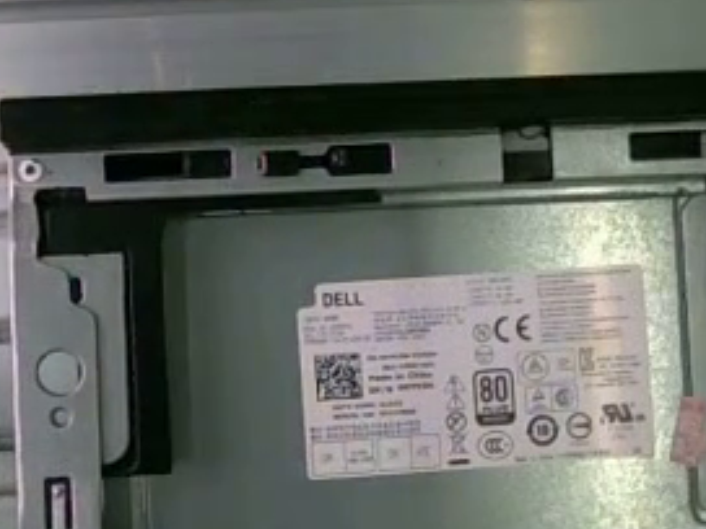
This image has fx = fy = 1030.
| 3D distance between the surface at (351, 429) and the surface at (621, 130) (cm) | 9 |
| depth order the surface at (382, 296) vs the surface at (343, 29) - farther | surface at (343, 29) |
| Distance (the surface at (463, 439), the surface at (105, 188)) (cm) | 9 |
